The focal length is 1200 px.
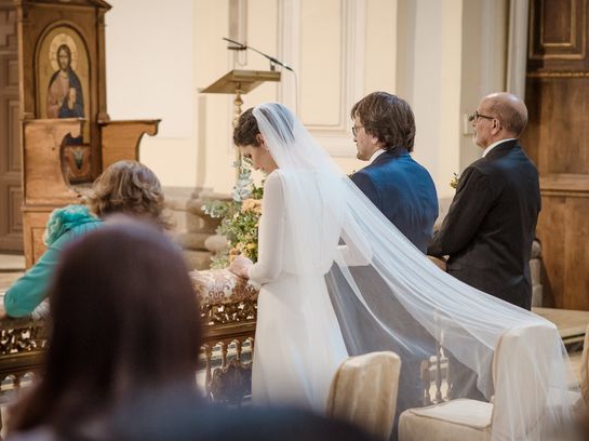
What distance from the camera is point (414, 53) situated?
914cm

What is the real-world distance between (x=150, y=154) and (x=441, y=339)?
659 cm

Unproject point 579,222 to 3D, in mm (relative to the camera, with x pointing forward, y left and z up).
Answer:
(9086, -2172, -12)

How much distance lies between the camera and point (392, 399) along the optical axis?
11.4 feet

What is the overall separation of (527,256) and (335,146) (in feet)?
15.3

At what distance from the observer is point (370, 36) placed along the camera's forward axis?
9.15m

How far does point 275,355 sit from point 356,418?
70cm

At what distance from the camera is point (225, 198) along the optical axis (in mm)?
9666

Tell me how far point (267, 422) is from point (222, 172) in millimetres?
9047

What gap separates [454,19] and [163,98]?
8.84 feet

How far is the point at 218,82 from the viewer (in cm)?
858

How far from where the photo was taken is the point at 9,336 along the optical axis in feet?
12.3

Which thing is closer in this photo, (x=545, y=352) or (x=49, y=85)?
(x=545, y=352)

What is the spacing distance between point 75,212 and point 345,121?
5906 millimetres

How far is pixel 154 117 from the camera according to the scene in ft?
33.6

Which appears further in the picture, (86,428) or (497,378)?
(497,378)

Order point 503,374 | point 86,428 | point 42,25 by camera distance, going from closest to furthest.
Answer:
point 86,428 < point 503,374 < point 42,25

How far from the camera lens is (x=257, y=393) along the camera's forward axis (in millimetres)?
3979

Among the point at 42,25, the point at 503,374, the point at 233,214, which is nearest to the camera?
the point at 503,374

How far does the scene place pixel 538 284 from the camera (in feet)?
30.1

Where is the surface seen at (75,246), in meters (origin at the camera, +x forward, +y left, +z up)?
(1.37, 0.25, -0.03)

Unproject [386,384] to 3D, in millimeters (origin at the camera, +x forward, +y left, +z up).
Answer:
(3419, -263, -468)

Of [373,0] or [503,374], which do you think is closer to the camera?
[503,374]
